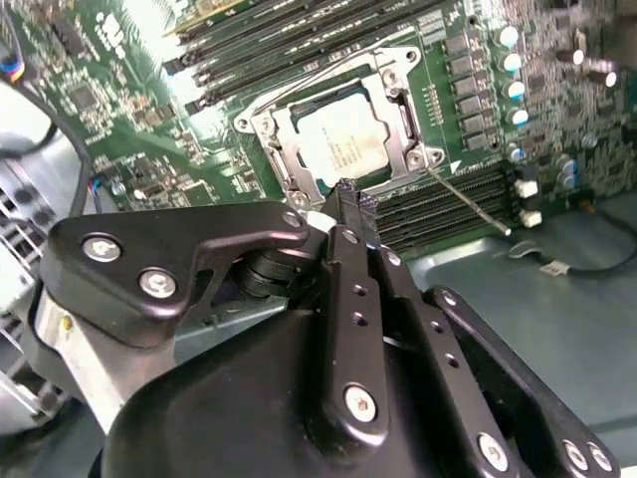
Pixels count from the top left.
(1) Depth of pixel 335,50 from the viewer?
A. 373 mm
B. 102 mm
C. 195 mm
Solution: C
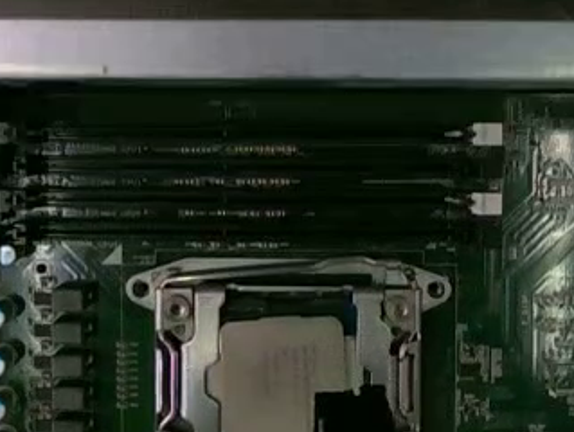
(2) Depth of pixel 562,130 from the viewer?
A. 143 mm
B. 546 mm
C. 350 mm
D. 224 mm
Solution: D
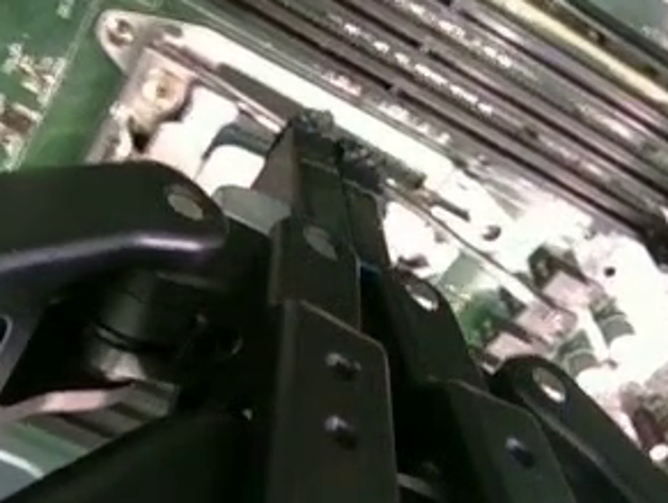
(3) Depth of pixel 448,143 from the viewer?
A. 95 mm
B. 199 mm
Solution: B
